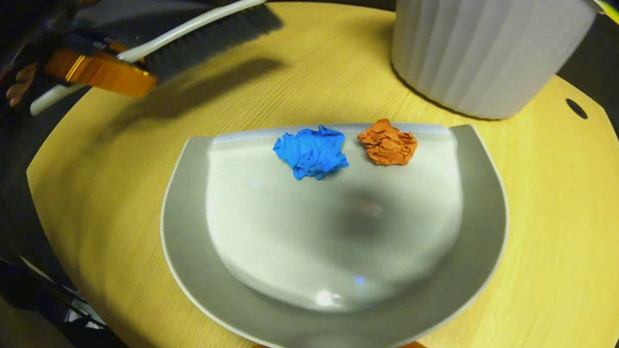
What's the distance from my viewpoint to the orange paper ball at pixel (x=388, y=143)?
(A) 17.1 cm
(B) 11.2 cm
A
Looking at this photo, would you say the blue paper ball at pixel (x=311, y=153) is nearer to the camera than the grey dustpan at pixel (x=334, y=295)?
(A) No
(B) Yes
A
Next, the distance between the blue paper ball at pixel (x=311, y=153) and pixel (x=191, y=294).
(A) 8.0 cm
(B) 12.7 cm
B
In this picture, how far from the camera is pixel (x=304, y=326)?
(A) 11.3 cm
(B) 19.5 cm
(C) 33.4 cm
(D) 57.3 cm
A
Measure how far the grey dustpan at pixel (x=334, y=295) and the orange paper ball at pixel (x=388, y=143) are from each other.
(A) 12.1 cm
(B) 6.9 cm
A
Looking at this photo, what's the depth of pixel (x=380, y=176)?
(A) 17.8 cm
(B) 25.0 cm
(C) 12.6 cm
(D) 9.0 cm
A
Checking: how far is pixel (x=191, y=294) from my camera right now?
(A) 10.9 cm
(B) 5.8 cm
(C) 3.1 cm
A
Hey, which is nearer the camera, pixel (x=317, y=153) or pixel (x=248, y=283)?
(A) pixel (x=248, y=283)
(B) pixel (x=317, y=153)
A
